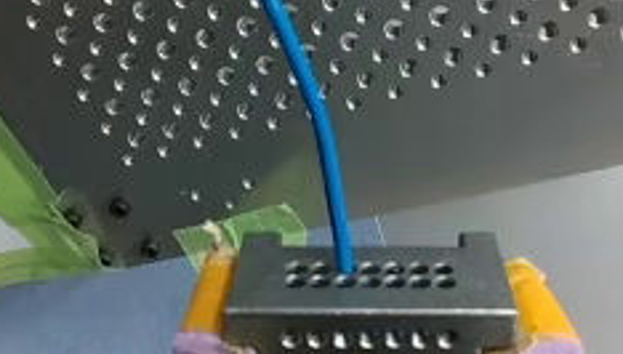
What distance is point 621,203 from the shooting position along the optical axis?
1.230 ft

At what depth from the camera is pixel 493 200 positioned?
15.26 inches

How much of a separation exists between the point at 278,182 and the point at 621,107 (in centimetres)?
16.5

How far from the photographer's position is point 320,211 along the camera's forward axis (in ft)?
1.334

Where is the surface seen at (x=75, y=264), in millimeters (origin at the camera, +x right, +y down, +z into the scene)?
(-132, 49, 460)

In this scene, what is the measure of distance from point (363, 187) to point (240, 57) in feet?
0.293

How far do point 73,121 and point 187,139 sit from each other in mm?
55

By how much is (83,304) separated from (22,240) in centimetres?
13.9

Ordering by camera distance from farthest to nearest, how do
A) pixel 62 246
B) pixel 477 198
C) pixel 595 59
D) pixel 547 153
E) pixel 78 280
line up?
1. pixel 78 280
2. pixel 62 246
3. pixel 477 198
4. pixel 547 153
5. pixel 595 59

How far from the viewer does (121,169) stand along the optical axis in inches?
16.03

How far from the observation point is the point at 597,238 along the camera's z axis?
1.285ft

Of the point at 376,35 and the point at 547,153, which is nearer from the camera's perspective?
the point at 376,35

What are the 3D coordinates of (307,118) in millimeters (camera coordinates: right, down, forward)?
(-2, -27, 369)

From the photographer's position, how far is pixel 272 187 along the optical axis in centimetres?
40.0

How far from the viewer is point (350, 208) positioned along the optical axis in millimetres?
403

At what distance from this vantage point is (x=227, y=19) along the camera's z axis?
0.342 meters

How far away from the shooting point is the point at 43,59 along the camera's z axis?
1.216ft

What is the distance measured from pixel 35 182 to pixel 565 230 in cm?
27.1

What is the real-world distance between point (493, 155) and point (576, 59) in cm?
6.1

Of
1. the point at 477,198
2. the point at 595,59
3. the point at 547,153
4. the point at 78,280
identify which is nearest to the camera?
the point at 595,59

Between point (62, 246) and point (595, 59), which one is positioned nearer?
point (595, 59)

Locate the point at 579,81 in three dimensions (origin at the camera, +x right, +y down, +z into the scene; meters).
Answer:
(0.114, -0.041, 0.335)
